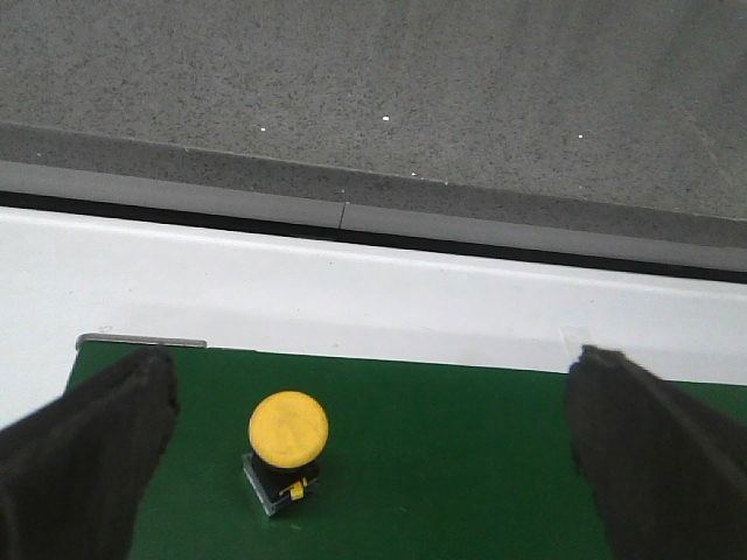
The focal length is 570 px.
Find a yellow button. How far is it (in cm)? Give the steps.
Location: (288, 428)
Edges: (249, 429), (327, 429)
Size in pixels = 327 - 249 = 78 px
True size ≈ 3.6 cm
Distance = focal length * true size / size in pixels = 570 * 3.6 / 78 = 26.3 cm
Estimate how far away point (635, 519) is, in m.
0.080
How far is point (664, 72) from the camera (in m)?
0.701
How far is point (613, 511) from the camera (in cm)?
8.5
